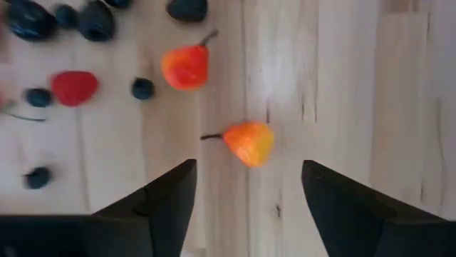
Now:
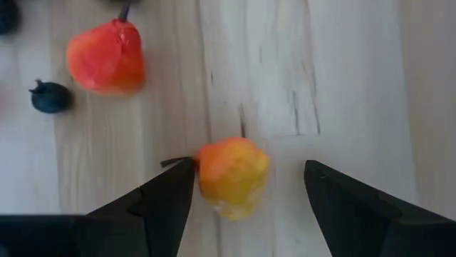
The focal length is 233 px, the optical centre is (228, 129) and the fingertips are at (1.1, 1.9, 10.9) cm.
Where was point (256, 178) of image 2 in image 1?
[271, 149]
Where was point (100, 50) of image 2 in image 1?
[187, 64]
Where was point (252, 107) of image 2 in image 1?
[275, 103]
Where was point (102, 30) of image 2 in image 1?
[189, 52]
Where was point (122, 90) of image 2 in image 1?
[192, 87]
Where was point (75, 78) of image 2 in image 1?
[168, 80]
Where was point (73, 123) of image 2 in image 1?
[153, 106]
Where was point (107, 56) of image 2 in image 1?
[191, 68]
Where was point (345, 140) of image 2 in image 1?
[331, 127]
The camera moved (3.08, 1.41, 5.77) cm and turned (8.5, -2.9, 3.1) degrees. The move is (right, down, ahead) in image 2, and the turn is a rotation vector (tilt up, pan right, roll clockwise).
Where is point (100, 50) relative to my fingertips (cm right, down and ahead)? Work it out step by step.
Match in image 1: (187, 64)
Lens distortion: small
Corrected for the turn = (187, 64) rotated by (-8.5, 2.9, -3.1) degrees = (198, 102)
Shift in x = 198 − 100 = 98 px
Pixels from centre = 198 − 228 = -30 px
Depth = (focal length × move right − pixels from centre × move ahead) / shift = (233 × 3.08 − (-30) × 5.77) / 98 = (717.64 − (-173.1)) / 98 = 890.74 / 98 = 9.1 cm
Right of the camera = (x − centre x) × depth / focal length = (100 − 228) × 9.1 / 233 = -5.0 cm
Down from the camera = (y − centre y) × depth / focal length = (50 − 129) × 9.1 / 233 = -3.1 cm
Offset = (right, down, depth) − fingertips = (-5.0, -3.1, 9.1) − (1.1, 1.9, 10.9) = (-6.1, -5.0, -1.8) cm
Between the fingers? no
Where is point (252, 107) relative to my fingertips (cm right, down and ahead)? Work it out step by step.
Match in image 1: (275, 103)
Lens distortion: small
Corrected for the turn = (275, 103) rotated by (-8.5, 2.9, -3.1) degrees = (287, 135)
Shift in x = 287 − 252 = 35 px
Pixels from centre = 287 − 228 = 59 px
Depth = (focal length × move right − pixels from centre × move ahead) / shift = (233 × 3.08 − 59 × 5.77) / 35 = (717.64 − 340.43) / 35 = 377.21 / 35 = 10.8 cm
Right of the camera = (x − centre x) × depth / focal length = (252 − 228) × 10.8 / 233 = 1.1 cm
Down from the camera = (y − centre y) × depth / focal length = (107 − 129) × 10.8 / 233 = -1.0 cm
Offset = (right, down, depth) − fingertips = (1.1, -1.0, 10.8) − (1.1, 1.9, 10.9) = (0.0, -2.9, -0.1) cm
Between the fingers? no
